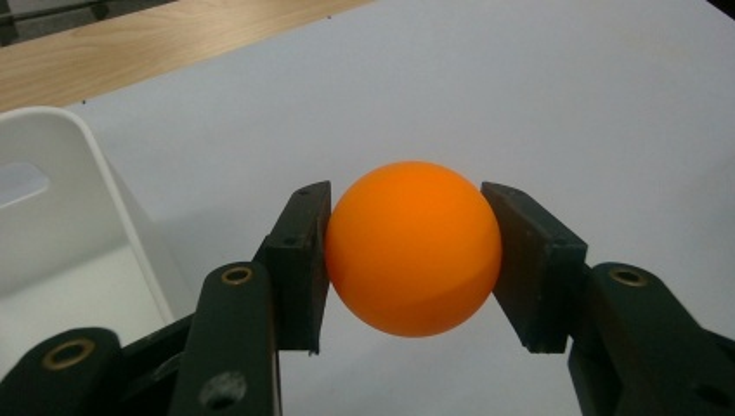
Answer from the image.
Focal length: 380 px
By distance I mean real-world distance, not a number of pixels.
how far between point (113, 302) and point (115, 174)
96 mm
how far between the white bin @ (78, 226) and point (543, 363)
268 mm
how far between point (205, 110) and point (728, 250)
395 mm
